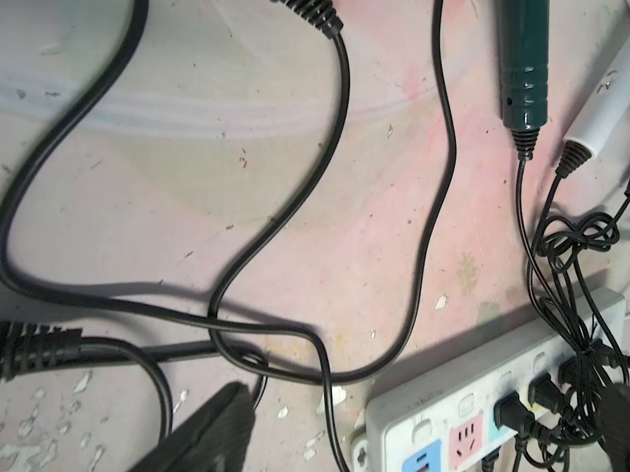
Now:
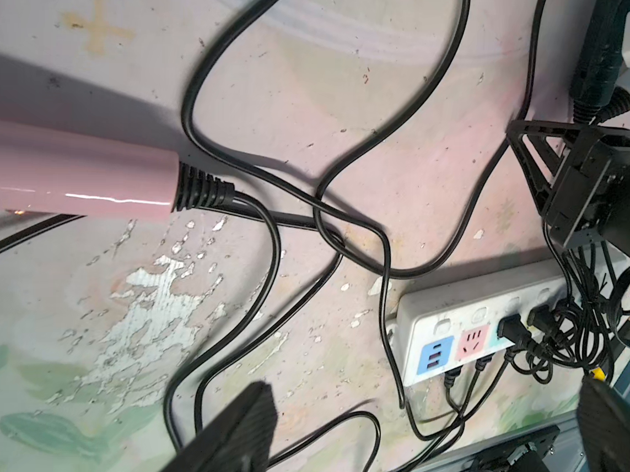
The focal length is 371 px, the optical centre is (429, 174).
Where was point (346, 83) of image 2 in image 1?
[219, 173]
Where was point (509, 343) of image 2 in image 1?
[513, 432]
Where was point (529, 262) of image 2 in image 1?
[517, 326]
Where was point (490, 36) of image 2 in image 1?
[387, 83]
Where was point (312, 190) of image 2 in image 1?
[203, 307]
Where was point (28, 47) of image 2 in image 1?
out of view
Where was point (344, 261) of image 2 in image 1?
[271, 382]
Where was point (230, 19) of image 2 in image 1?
[39, 133]
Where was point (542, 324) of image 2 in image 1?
[545, 400]
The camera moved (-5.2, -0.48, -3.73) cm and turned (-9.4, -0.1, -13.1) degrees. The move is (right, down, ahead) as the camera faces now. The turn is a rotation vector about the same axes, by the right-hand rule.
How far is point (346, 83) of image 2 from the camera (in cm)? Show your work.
Same point in image 1: (219, 173)
Lens distortion: small
Without the rotation = (219, 173) rotated by (9.4, 0.1, 13.1) degrees = (228, 63)
Shift in x = 228 − 346 = -118 px
Pixels from centre = 228 − 429 = -201 px
Depth = (focal length × move right − pixels from centre × move ahead) / shift = (371 × (-5.2) − (-201) × (-3.73)) / (-118) = (-1929.2 − 749.73) / (-118) = -2678.93 / (-118) = 22.7 cm
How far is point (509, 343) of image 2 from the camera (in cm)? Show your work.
Same point in image 1: (513, 432)
Lens distortion: small, but non-square pixels can throw off triangulation
Depth ≈ 39.2 cm
